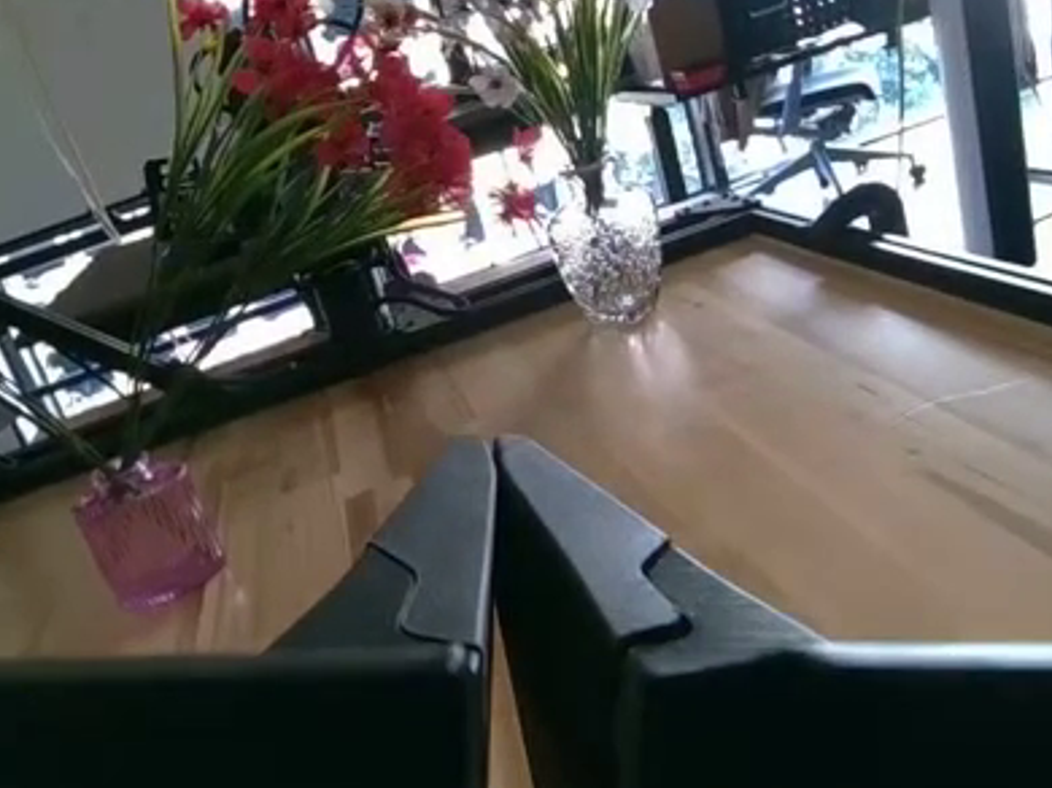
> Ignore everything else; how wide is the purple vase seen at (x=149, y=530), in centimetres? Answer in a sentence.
From the image, the width of the purple vase seen at (x=149, y=530) is estimated at 6.8 cm.
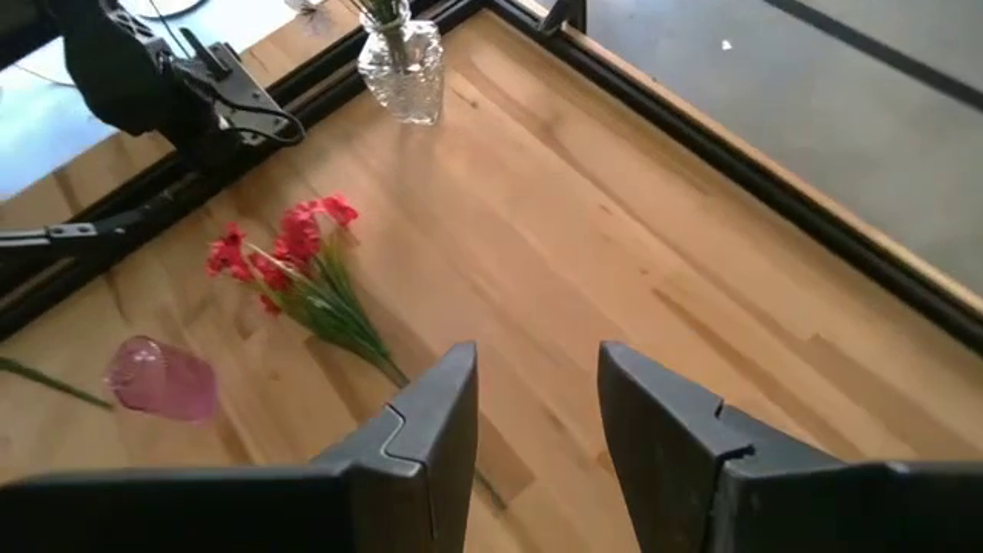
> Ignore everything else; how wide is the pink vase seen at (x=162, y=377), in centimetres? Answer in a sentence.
From the image, the width of the pink vase seen at (x=162, y=377) is estimated at 5.6 cm.
